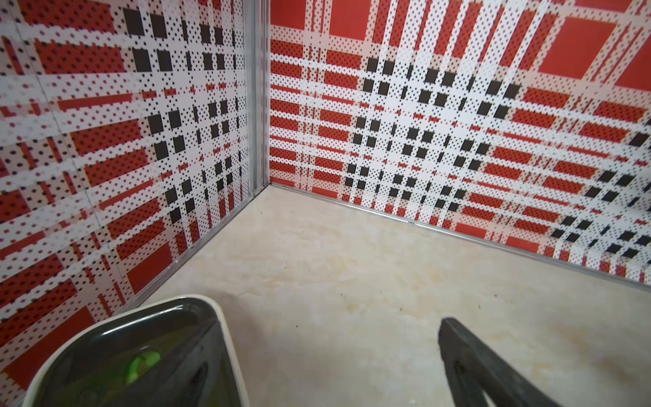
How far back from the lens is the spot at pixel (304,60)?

44.9 centimetres

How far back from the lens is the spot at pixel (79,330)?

26.2 centimetres

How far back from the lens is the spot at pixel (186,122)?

34.3 centimetres

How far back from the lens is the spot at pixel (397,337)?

28.6 centimetres

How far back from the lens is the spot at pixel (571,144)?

42.0 centimetres

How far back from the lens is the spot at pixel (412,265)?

39.9 centimetres

